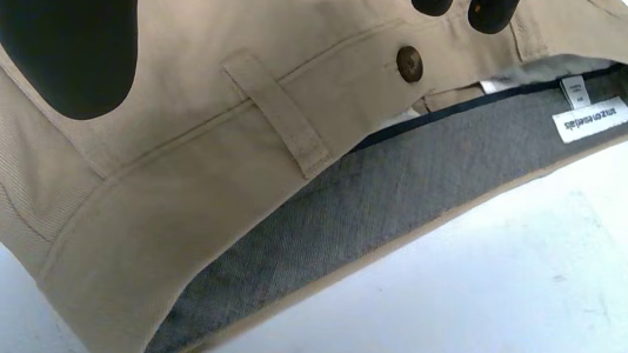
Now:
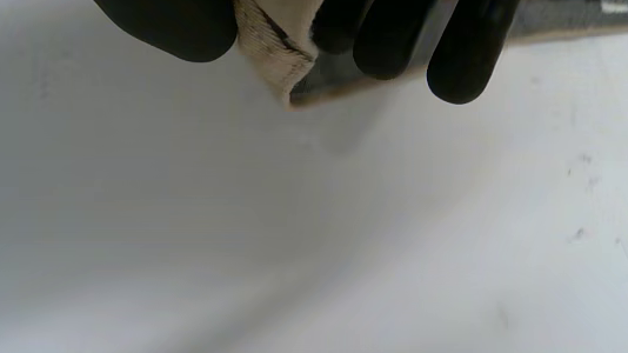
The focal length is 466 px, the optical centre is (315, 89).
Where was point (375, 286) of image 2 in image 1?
out of view
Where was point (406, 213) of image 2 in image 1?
out of view
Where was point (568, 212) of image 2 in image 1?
out of view
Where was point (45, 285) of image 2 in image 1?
out of view
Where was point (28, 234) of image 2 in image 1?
out of view
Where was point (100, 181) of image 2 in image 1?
out of view
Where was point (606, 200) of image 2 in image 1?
out of view
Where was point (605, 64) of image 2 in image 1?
[618, 245]
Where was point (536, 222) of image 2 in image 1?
out of view
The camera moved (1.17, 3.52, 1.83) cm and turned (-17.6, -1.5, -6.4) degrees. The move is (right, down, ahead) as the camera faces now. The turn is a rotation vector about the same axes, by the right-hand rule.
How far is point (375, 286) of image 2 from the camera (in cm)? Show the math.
Match in image 1: out of view, so can't triangulate
Depth by eye ≈ 16.1 cm
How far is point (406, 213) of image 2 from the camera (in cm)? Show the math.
Match in image 1: out of view, so can't triangulate
Depth by eye ≈ 17.1 cm
